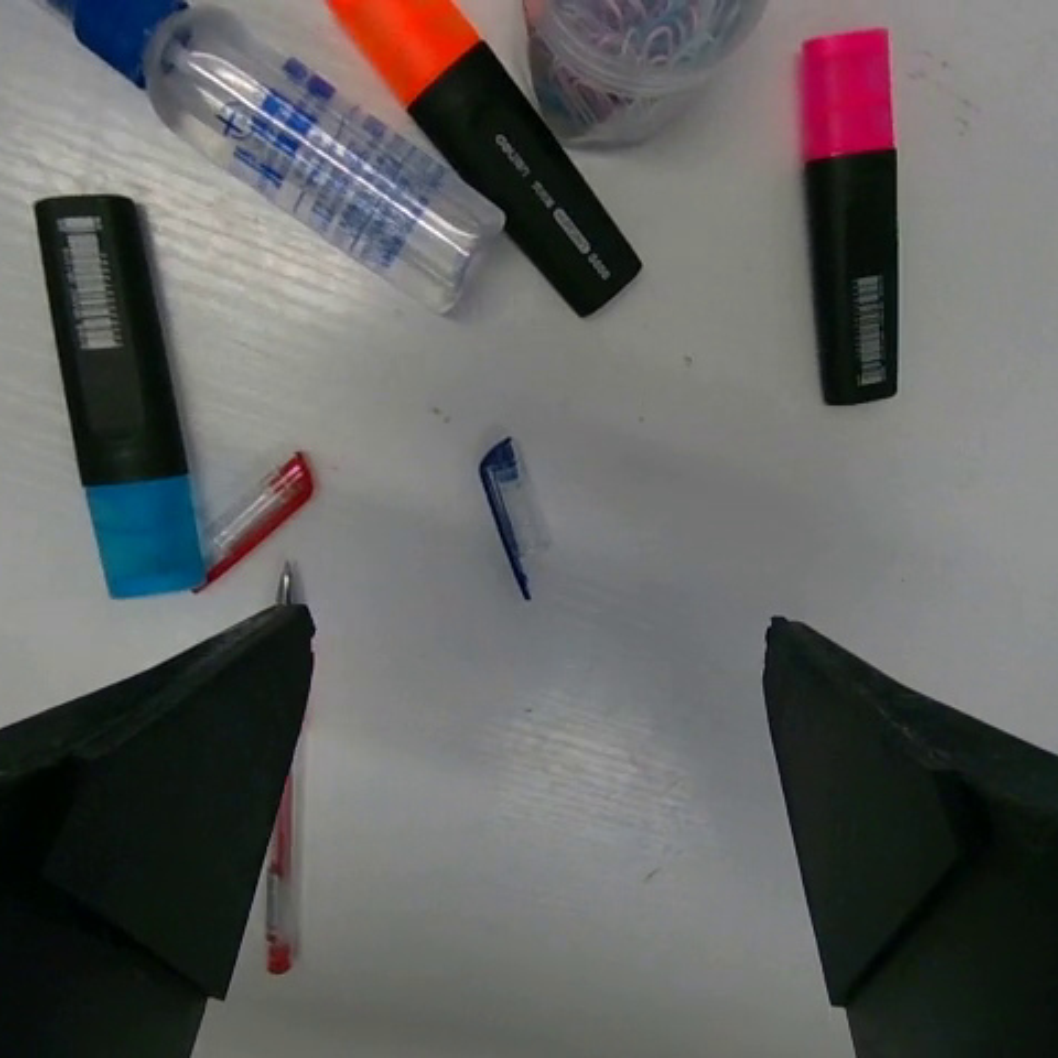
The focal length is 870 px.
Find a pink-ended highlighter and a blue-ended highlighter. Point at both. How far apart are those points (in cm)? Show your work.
Pink-ended highlighter: at (843, 71), depth ≈ 24.0 cm
Blue-ended highlighter: at (117, 384), depth ≈ 22.2 cm
Gap in the image plane ≈ 21.3 cm
Depth gap = 24.0 − 22.2 = 1.8 cm
Distance = √(gap in the image plane² + depth gap²) = √(21.3² + 1.8²) = 21.4 cm
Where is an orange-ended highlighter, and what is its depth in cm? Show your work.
Location: (446, 76)
Opposite edges: (451, 164), (530, 104)
Span in pixels = √((530 − 451)² + (164 − 104)²) = 99 px
Physical span ≈ 2.6 cm
Depth = focal length × physical span / span in pixels = 870 × 2.6 / 99 = 22.8 cm
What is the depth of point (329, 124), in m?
0.210
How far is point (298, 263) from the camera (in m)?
0.237
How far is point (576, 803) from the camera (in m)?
0.292
